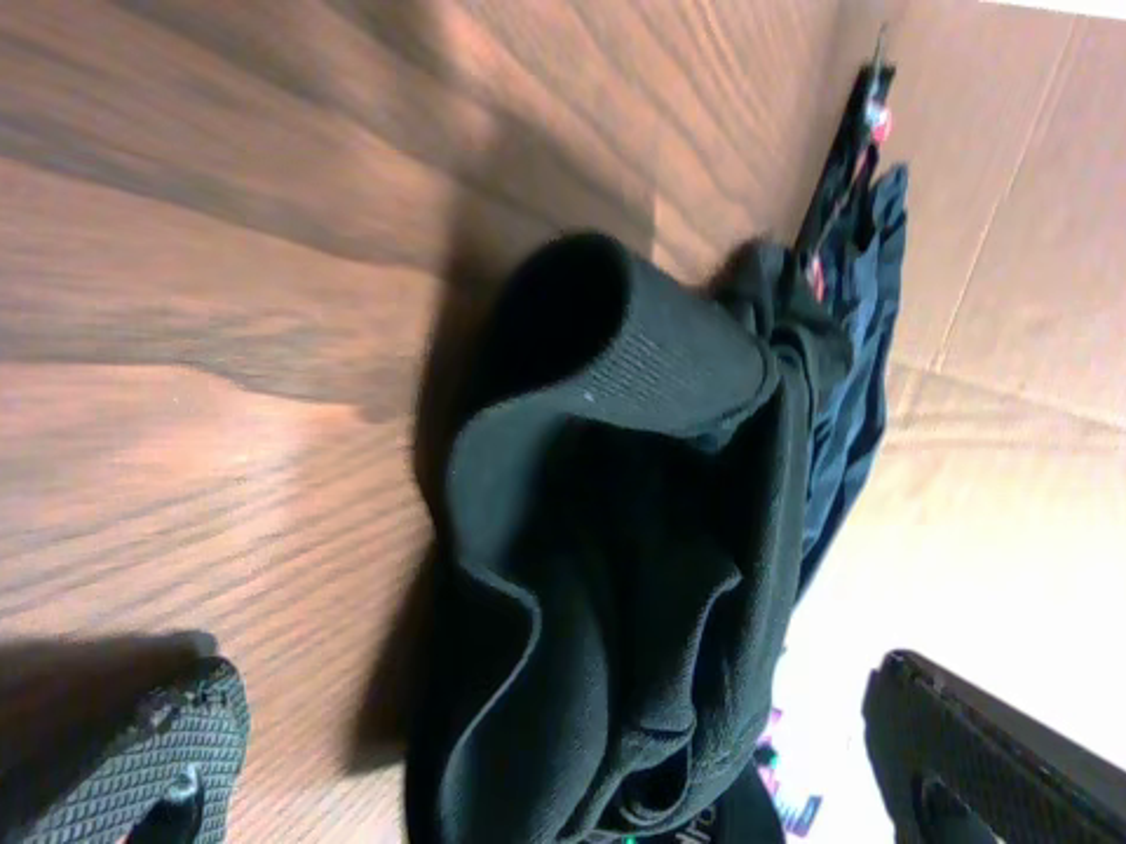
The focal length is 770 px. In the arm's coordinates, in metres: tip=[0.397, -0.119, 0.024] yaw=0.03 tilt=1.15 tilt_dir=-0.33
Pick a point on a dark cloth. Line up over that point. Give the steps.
Dark cloth: pixel (622, 519)
Going straight down, the gripper lands at: (300, 577)
Error right in the picture ≈ 0.061 m
Error up in the picture ≈ -0.041 m (measured in the arm's xy plane; from this camera angle, the point appears above the landing spot)
Picture right, in the arm's axes = (cos(yaw), sin(yaw)) = (cos(0.03), sin(0.03)) = (1.000, 0.030)
Picture up, in the arm's axes = (-sin(yaw), cos(yaw)) = (-0.030, 1.000)
Move = error right × picture right + error up × picture up = 0.061 × (1.000, 0.030) + (-0.041) × (-0.030, 1.000) = (0.062, -0.039) m
Goal = tip + move = (0.397, -0.119) + (0.062, -0.039) = (0.459, -0.158) m
Distance to move = √(0.062² + (-0.039)²) = 0.073 m
Already lined up (within 0.02 m)? 0.073 ≥ 0.02, so no
